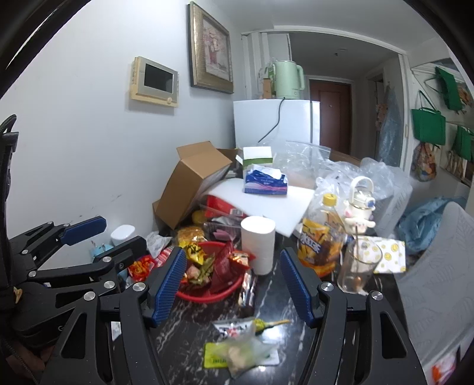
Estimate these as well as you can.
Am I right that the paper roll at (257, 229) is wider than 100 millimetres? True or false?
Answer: False
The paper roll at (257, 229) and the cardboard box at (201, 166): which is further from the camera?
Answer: The cardboard box
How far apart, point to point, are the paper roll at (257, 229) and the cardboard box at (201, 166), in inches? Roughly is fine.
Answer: 10 inches
